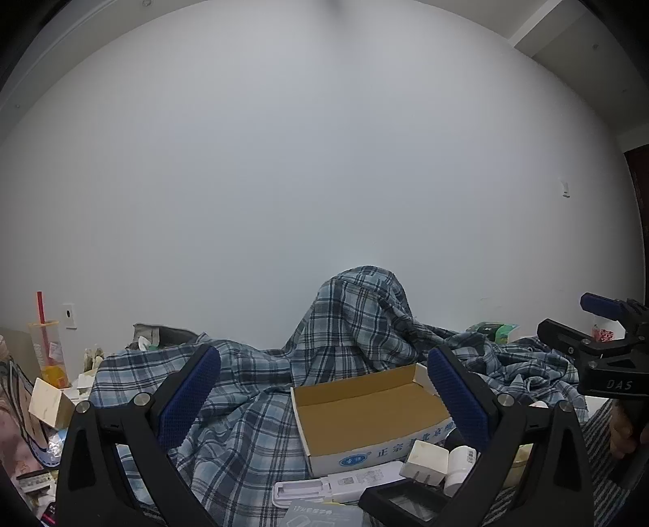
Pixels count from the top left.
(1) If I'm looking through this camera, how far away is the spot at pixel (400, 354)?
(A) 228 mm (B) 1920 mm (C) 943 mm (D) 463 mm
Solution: (D) 463 mm
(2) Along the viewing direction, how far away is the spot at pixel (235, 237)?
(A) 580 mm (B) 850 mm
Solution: (A) 580 mm
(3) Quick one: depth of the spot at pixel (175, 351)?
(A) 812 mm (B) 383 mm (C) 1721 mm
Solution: (B) 383 mm
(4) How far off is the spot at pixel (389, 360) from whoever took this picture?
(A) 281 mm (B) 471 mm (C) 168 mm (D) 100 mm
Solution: (B) 471 mm
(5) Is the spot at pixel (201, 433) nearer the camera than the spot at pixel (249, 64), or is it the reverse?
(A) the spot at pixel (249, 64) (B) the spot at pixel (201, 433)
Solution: (B) the spot at pixel (201, 433)
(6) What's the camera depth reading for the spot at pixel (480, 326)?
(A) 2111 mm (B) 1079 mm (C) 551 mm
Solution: (C) 551 mm
